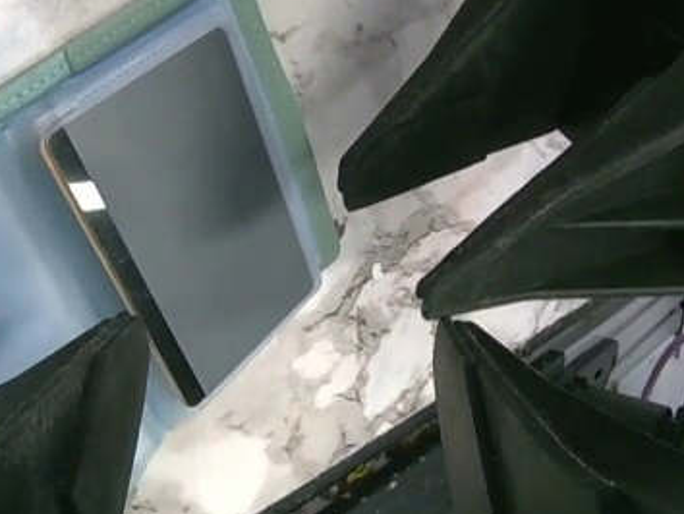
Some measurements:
the spot at 2,416 distance from viewpoint ... 0.092 meters
farther item, the spot at 408,128 vs the spot at 308,219 ... The spot at 308,219
camera range to the spot at 379,263 ... 0.291 meters
the spot at 174,364 depth from viewpoint ... 0.197 meters
measured distance the spot at 174,364 to the spot at 638,66 ... 0.149 meters
d(the spot at 308,219, the spot at 408,128) ... 0.050 meters
the spot at 638,66 range from camera ... 0.207 meters
the spot at 209,246 range from camera ... 0.198 meters
